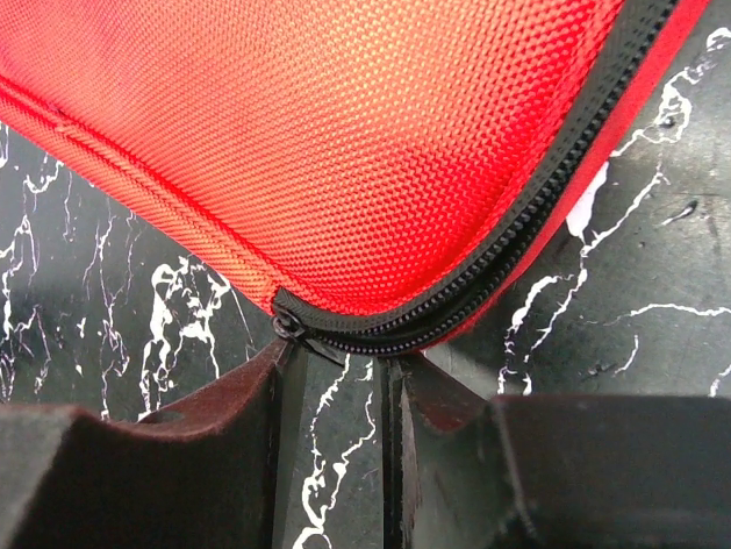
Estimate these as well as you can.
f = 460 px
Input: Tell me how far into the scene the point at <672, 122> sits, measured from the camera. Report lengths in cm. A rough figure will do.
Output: About 14 centimetres
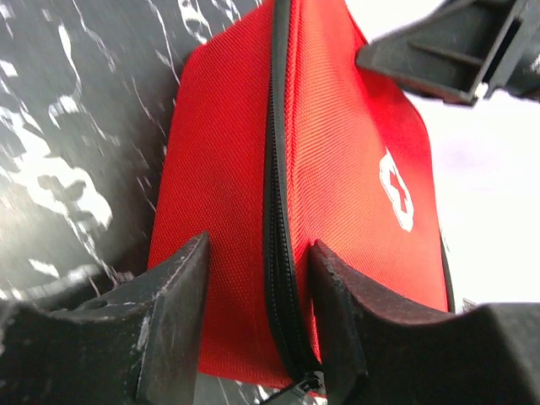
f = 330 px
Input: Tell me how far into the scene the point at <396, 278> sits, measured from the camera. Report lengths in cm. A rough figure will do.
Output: About 21 centimetres
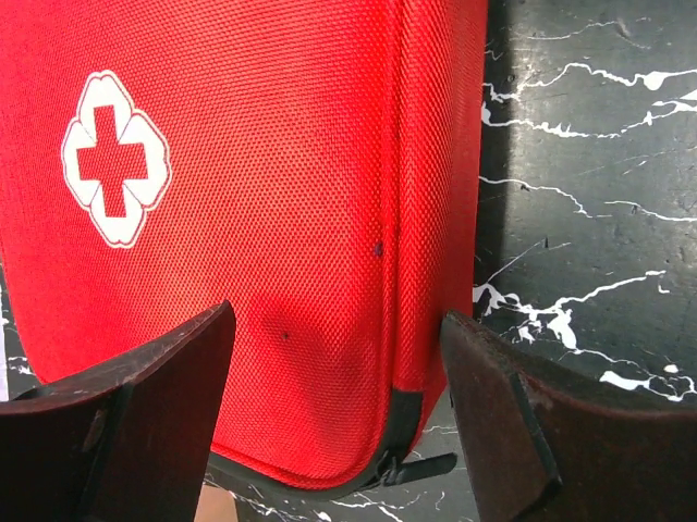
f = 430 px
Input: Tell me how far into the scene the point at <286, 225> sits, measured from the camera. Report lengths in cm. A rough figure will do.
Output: About 15 centimetres
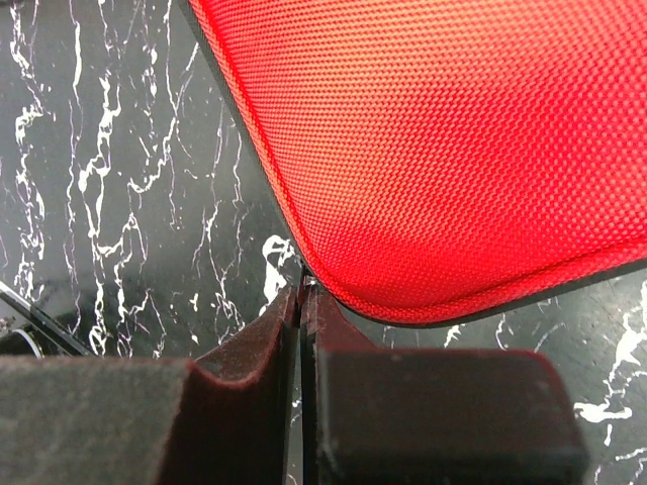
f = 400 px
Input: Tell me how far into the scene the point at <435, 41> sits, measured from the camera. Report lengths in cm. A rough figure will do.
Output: About 10 centimetres
